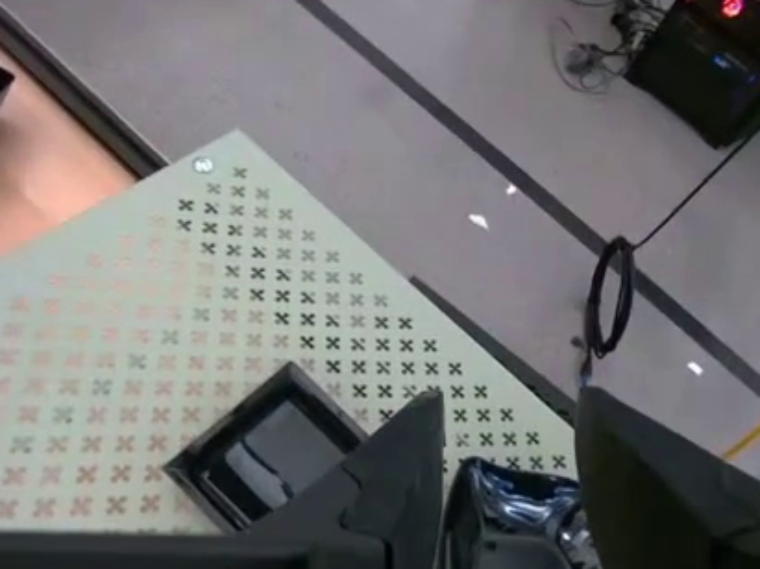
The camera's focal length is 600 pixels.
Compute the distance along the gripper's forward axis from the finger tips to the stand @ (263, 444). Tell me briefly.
Approx. 100mm.
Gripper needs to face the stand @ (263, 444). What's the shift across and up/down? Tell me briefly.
Needs 81mm to the left and 72mm down to point at the stand @ (263, 444).
